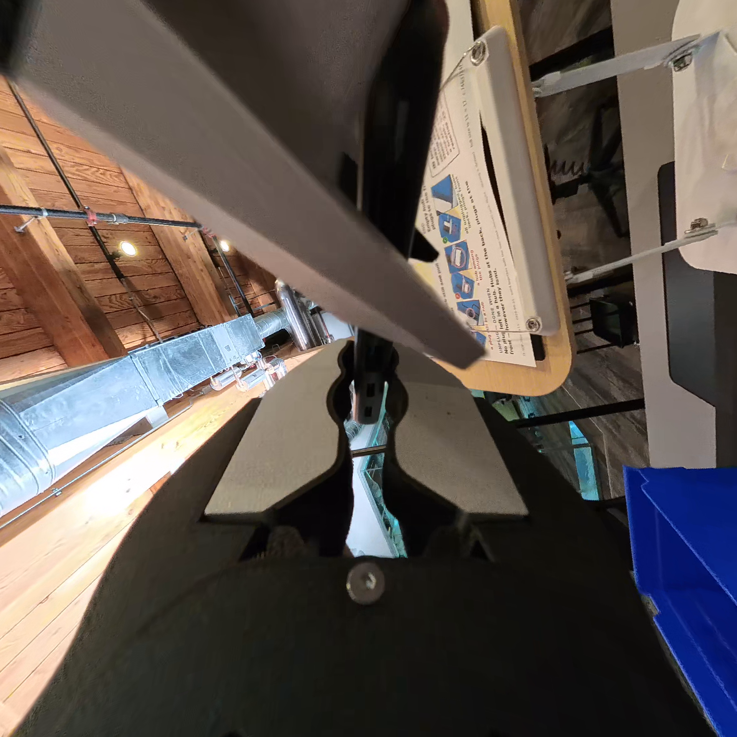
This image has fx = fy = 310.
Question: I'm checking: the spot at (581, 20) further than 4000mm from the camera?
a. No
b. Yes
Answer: a

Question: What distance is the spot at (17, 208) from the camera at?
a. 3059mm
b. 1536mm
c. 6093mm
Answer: b

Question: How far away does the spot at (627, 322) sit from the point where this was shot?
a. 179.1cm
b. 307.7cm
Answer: a

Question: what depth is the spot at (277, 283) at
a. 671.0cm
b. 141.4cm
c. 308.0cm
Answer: c

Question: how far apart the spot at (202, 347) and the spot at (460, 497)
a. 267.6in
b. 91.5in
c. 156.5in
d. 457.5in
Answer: b

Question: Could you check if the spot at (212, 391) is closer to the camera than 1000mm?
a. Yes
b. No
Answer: b

